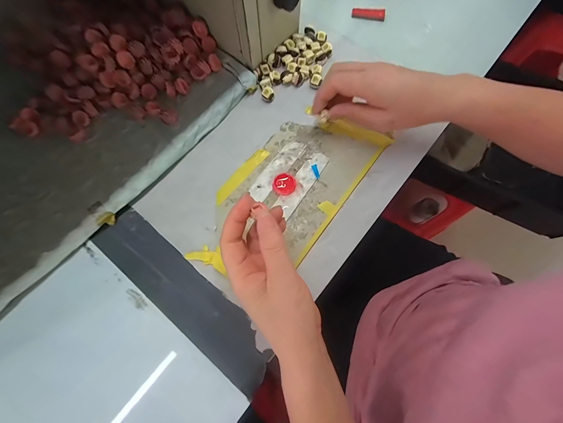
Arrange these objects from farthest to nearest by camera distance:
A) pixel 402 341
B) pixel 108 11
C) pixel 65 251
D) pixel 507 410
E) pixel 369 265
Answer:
pixel 369 265, pixel 108 11, pixel 402 341, pixel 65 251, pixel 507 410

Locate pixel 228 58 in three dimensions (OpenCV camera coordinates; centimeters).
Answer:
(-7.2, -20.8, 35.3)

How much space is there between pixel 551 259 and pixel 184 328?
0.83 metres

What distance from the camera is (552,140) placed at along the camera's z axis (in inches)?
10.57

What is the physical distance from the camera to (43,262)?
0.893 ft

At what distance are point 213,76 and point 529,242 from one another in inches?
31.33

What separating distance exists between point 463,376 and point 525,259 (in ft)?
2.16

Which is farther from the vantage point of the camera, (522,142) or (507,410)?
(522,142)

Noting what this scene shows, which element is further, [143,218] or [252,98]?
[252,98]

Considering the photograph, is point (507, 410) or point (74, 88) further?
point (74, 88)

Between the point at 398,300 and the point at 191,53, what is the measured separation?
18.06 inches

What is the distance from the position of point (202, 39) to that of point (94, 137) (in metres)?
0.19

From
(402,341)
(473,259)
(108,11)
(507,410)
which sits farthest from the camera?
(473,259)

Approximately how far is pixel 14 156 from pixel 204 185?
0.792 ft

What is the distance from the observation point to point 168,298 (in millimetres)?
274

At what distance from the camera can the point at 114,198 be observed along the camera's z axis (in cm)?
29.5

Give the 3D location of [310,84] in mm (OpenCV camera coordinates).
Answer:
(40, -174, 356)

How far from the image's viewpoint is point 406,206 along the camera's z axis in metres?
0.96

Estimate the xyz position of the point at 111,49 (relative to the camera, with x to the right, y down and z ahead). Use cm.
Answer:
(-21.0, -19.9, 32.0)

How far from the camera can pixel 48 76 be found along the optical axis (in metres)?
0.34

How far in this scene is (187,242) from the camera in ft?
0.97

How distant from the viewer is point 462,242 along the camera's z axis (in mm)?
748

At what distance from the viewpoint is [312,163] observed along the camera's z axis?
31.9 cm
